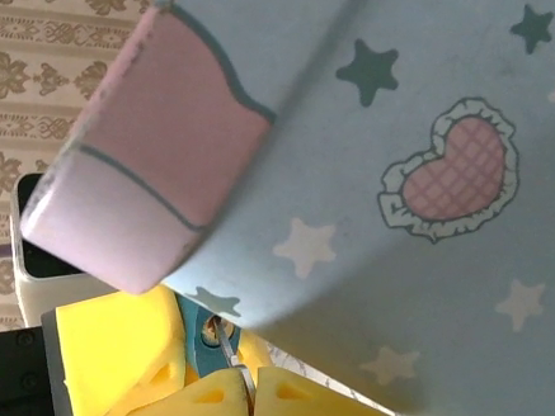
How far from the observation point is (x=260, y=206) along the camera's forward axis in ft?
0.21

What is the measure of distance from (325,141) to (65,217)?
0.04 metres

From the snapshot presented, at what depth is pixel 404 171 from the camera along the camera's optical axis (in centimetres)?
6.6

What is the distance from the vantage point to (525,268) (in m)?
0.07

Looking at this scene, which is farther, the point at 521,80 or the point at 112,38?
the point at 112,38

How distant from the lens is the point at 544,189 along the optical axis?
0.230 feet

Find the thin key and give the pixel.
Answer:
(239,367)

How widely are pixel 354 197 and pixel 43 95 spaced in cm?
72.9

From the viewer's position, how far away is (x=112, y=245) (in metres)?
0.06

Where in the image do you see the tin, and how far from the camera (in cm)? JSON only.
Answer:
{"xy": [429, 155], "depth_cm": 6.6}

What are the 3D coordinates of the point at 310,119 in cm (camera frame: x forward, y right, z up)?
(6.3, 0.4, 1.1)

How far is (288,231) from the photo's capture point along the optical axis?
6.7cm

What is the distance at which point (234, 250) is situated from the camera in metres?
0.07

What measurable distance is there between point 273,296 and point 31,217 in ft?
0.11

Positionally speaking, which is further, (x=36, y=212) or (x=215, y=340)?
(x=215, y=340)

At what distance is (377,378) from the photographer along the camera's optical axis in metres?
0.08

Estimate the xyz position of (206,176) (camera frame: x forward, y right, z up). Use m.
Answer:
(0.062, -0.009, 0.004)

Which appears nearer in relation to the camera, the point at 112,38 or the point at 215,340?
the point at 215,340
